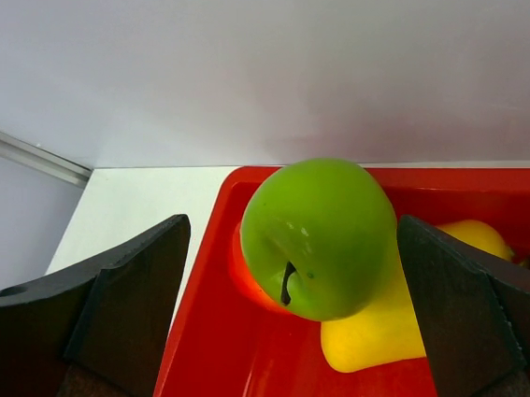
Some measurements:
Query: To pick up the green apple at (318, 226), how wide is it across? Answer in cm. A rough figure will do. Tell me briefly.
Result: Around 7 centimeters, I'd say.
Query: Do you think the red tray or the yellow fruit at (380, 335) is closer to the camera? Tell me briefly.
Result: The closer one is the yellow fruit.
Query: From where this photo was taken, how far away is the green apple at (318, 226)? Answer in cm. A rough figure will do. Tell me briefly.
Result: I'd estimate 16 centimeters.
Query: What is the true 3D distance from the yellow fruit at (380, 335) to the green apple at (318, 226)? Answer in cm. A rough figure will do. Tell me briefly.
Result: Somewhere around 8 centimeters.
